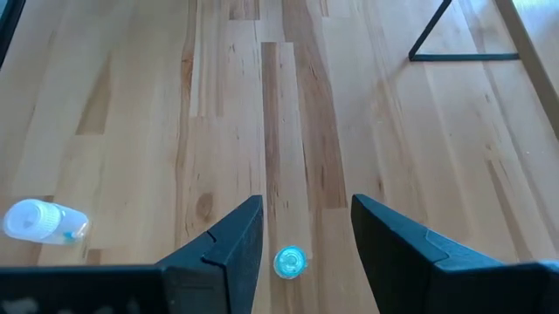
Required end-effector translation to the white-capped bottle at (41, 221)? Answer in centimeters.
left: 20.9, down: 7.3, forward: 9.8
